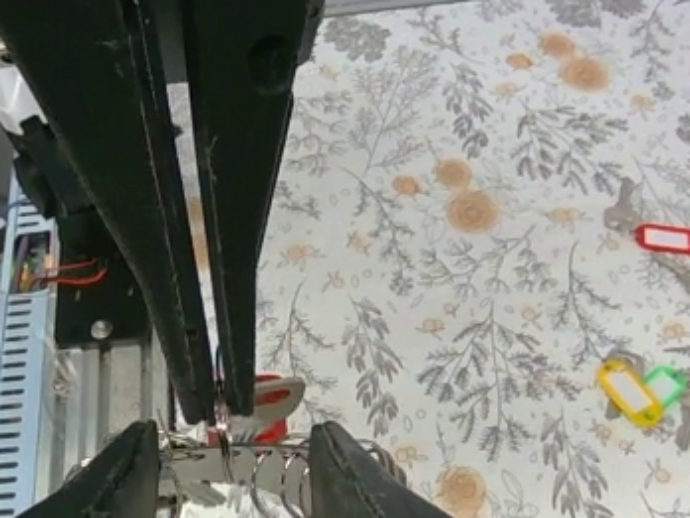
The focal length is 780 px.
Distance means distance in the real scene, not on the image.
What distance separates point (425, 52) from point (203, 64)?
62.6 cm

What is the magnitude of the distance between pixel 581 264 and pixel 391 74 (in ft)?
0.788

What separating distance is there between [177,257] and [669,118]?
2.028 ft

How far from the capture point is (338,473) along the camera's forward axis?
0.364 ft

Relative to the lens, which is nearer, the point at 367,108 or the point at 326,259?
the point at 326,259

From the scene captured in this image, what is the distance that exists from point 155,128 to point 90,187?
0.050 feet

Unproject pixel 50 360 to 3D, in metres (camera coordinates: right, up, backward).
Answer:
(-0.210, -0.071, -0.530)

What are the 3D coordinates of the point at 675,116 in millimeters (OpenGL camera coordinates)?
(262, 112, -676)

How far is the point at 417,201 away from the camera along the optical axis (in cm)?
62.2

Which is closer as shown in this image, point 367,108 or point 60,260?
point 60,260

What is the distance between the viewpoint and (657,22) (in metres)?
0.743

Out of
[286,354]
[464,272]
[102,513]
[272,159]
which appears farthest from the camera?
[464,272]

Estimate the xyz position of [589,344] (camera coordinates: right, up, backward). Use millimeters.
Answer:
(165, -59, -550)

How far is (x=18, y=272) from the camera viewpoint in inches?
22.66

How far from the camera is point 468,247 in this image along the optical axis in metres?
0.597

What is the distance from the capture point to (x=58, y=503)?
0.093 m

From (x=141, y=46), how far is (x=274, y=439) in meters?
0.097

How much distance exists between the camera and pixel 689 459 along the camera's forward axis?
0.504 meters

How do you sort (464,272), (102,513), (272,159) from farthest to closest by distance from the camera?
(464,272)
(272,159)
(102,513)

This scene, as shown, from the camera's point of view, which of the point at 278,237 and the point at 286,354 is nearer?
the point at 286,354

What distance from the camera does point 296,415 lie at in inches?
20.18

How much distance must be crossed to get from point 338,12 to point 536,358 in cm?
38.8

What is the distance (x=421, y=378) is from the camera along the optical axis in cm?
53.1
